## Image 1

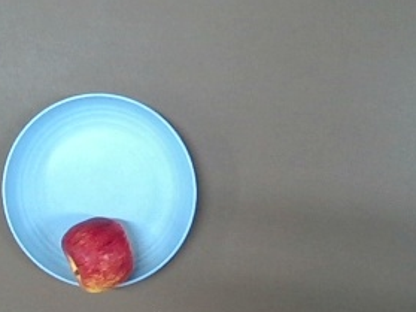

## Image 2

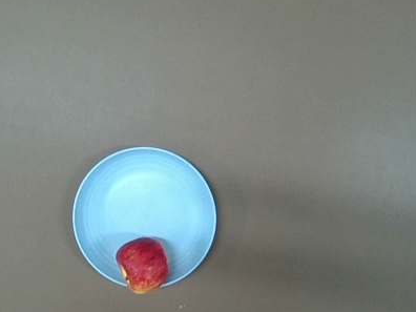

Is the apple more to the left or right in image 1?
Left.
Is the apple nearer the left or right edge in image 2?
Left.
